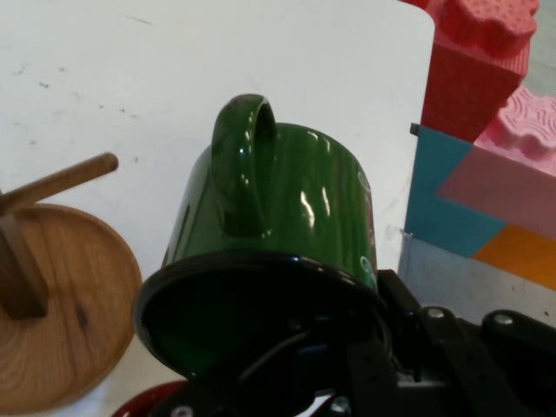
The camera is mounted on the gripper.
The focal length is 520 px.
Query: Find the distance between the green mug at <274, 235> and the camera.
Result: 14.0 cm.
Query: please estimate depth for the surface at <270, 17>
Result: 57.6 cm.
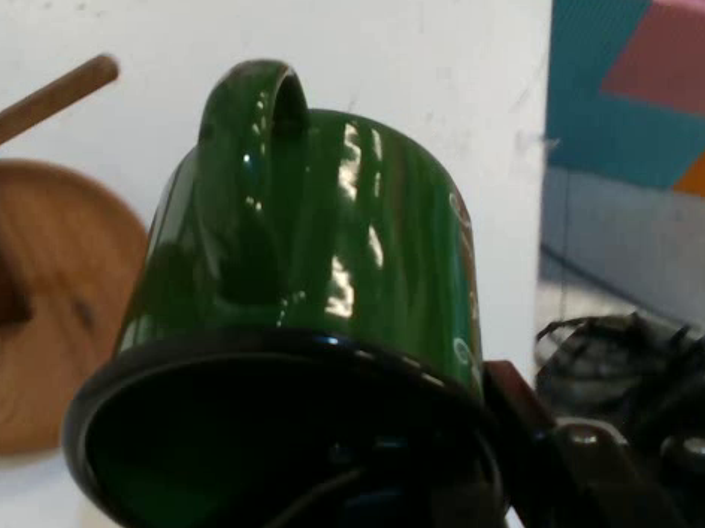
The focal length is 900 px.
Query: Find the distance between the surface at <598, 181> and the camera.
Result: 145.8 cm.
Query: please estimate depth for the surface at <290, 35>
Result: 52.2 cm.
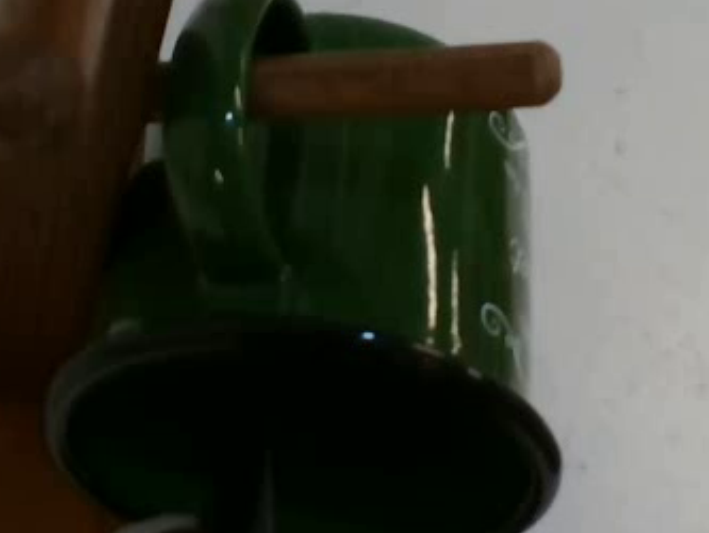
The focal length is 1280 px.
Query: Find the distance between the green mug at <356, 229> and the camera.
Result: 21.7 cm.
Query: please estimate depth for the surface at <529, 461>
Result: 22.0 cm.
